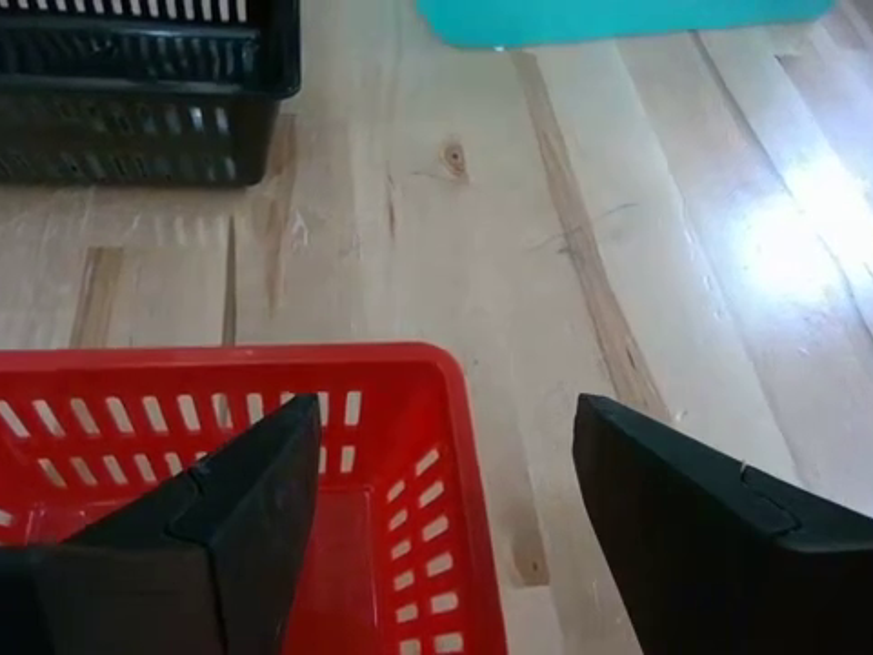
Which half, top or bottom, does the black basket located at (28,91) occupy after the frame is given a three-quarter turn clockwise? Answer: Bottom
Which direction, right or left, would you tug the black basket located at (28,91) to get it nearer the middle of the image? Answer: Right
